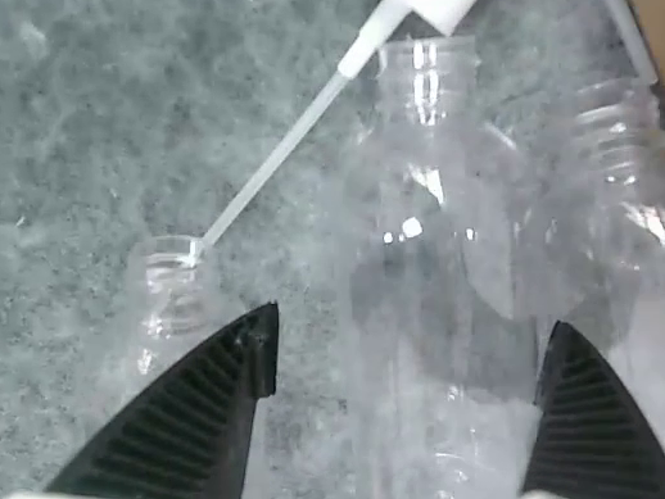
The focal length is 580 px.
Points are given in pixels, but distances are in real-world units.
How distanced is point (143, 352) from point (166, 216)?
0.040 metres

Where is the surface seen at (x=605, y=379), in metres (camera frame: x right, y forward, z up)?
(0.050, 0.107, -0.024)

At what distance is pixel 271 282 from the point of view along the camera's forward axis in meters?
0.152

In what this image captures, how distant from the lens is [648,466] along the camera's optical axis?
0.282 feet

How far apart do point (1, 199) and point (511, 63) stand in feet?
0.412

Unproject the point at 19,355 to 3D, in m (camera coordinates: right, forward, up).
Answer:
(-0.084, 0.159, -0.029)

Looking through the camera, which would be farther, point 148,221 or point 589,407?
point 148,221

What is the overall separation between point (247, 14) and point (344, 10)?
0.021 metres

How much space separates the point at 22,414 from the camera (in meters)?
0.166

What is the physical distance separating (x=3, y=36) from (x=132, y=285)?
0.210 feet

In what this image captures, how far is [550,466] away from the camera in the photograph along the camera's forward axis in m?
0.088

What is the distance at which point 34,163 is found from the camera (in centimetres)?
13.8

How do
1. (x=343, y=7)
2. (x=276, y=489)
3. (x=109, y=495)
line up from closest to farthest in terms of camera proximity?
(x=109, y=495)
(x=343, y=7)
(x=276, y=489)

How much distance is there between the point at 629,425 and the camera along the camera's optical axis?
0.095m

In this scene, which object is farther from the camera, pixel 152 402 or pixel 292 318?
pixel 292 318

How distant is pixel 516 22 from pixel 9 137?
11.9 cm

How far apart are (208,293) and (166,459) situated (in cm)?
6.6

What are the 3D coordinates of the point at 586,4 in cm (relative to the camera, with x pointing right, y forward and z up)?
(5.6, 12.6, 5.4)

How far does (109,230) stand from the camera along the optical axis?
146mm

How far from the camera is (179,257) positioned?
0.148 meters

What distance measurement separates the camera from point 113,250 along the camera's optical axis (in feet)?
0.484

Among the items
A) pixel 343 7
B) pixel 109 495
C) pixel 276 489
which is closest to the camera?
pixel 109 495
